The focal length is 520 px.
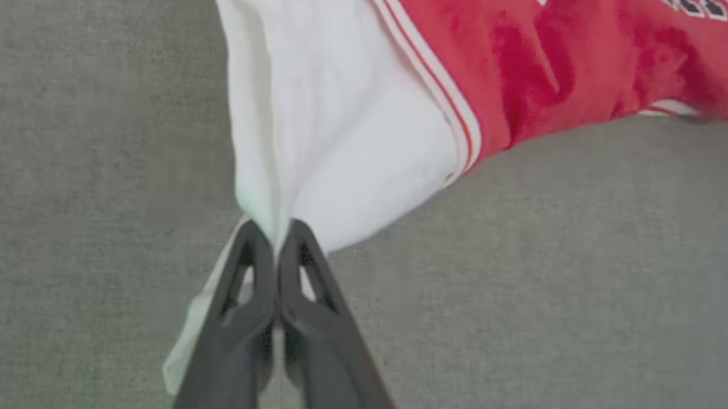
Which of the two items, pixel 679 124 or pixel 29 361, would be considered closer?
pixel 29 361

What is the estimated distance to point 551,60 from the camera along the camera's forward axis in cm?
22.2

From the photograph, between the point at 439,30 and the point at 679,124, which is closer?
the point at 439,30

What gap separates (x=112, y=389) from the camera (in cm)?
18.0

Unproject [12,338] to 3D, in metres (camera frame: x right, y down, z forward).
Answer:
(-0.122, 0.048, 0.170)

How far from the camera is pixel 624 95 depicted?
0.238 meters

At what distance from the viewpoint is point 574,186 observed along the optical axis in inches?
10.28

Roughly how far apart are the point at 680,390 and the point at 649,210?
8.2 centimetres

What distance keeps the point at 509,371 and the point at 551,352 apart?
2.2 cm

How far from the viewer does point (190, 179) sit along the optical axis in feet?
0.656

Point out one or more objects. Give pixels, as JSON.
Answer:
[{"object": "cloth", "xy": [275, 233]}]

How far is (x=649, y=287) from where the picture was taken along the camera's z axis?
0.873 ft

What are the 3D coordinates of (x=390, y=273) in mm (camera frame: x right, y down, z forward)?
(10, 28, 221)

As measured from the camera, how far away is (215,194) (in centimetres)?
20.2

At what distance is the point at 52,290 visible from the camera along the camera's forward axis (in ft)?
0.579

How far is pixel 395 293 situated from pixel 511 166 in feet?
0.269

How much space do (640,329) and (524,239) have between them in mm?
69
